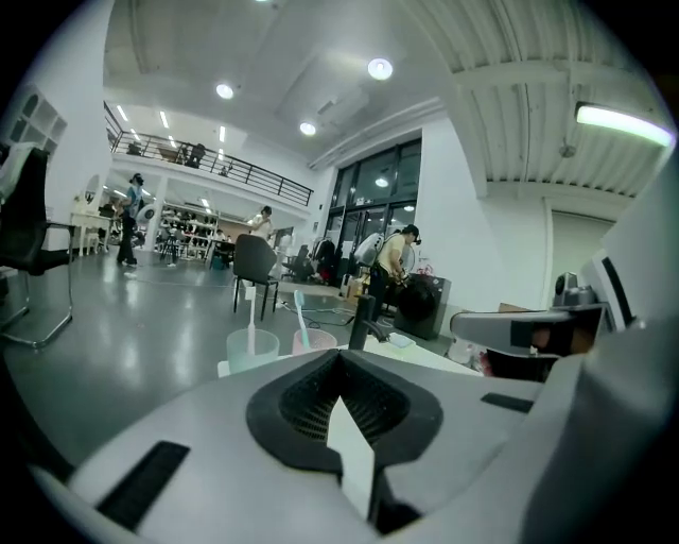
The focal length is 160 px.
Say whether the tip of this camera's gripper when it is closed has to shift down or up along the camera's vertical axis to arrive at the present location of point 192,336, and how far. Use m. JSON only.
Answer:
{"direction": "down", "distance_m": 0.416}

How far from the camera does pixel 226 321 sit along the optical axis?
1287mm

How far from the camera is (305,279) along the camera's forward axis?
524.3 cm

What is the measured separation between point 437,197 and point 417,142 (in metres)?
2.181

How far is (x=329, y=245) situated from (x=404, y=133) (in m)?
3.843

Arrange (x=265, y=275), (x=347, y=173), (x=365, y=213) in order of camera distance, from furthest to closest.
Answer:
(x=347, y=173) > (x=365, y=213) > (x=265, y=275)

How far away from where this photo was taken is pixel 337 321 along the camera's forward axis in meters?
2.075

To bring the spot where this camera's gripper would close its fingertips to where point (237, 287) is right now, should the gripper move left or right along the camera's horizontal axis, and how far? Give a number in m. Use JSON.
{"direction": "left", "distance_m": 1.037}

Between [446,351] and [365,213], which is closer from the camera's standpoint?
[446,351]

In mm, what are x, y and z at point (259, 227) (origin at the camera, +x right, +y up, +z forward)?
(-1638, 941, 3151)

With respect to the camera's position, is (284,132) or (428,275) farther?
(284,132)

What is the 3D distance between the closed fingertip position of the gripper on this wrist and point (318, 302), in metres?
2.773

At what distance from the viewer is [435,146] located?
8.775 feet

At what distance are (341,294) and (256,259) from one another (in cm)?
251.9

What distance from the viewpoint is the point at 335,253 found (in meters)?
5.127

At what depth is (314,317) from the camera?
2.022 m

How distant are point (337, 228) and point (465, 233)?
154.05 inches

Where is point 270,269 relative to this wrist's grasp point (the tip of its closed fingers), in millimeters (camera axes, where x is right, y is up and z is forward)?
(-625, 81, 1311)

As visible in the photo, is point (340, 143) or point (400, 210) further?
point (340, 143)

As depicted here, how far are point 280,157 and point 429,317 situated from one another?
7.144 metres

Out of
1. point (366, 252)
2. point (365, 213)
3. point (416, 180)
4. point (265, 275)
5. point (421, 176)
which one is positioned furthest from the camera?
point (365, 213)

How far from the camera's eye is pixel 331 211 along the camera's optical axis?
5.675 meters

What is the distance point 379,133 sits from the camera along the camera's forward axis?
3.758 m

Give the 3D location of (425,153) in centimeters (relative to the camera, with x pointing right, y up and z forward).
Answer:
(199.1, 266.0, 284.5)

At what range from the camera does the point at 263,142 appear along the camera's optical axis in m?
4.911

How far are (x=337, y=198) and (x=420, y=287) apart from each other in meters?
4.800

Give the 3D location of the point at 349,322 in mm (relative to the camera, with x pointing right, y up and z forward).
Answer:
(172, -681, 2123)
